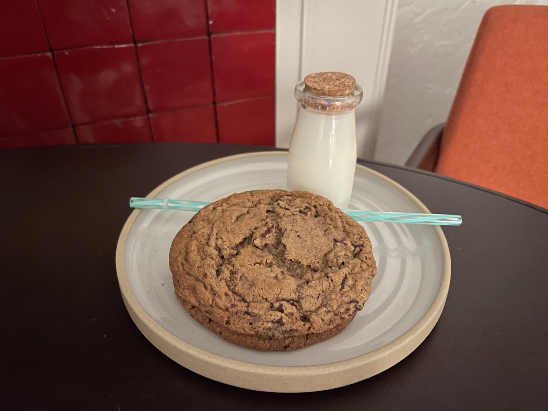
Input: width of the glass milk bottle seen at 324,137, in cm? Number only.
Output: 4.6
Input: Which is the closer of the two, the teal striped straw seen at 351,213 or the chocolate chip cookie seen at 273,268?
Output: chocolate chip cookie
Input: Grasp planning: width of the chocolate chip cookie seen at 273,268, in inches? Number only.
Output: 5.0
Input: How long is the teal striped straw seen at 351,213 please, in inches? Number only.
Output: 9.7
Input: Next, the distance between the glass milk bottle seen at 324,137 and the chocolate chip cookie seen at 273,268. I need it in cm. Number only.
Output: 11.5
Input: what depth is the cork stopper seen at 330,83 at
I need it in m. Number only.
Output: 0.397
